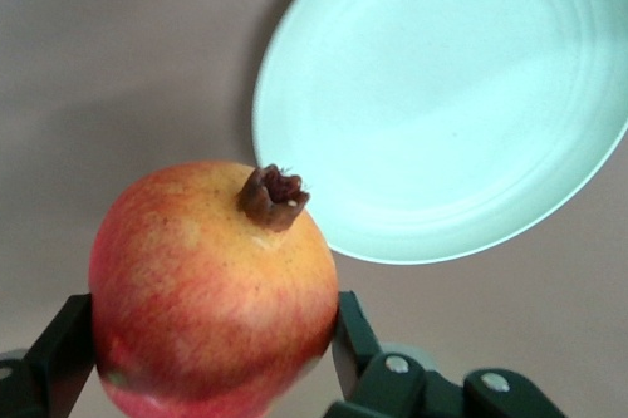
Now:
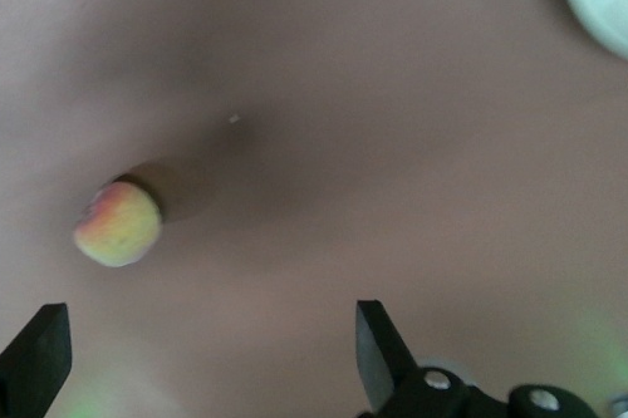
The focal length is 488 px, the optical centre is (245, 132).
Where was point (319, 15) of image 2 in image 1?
[10, 181]
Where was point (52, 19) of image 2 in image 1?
out of view
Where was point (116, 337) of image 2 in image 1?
out of view
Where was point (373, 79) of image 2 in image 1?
[83, 249]
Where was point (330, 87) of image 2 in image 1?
[33, 255]
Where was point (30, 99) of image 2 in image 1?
out of view
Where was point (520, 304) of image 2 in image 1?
out of view
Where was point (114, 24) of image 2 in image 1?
out of view
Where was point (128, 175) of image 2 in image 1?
out of view
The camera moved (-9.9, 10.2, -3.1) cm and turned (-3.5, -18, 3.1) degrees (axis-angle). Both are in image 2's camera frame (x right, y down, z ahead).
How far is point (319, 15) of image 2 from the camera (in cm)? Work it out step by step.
In image 1: (10, 181)
Lens distortion: small
Without the rotation = (10, 181) rotated by (3.5, 18, -3.1) degrees = (181, 155)
Shift in y = 155 - 15 = 140 px
Pixels from centre = 155 - 132 = 23 px
Depth = (focal length × move down - pixels from centre × move ahead) / shift = (488 × 10.2 - 23 × (-3.1)) / 140 = (4977.6 - (-71.3)) / 140 = 5048.9 / 140 = 36.1 cm
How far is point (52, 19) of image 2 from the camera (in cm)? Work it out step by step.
In image 1: out of view, so can't triangulate
Depth ≈ 39.6 cm
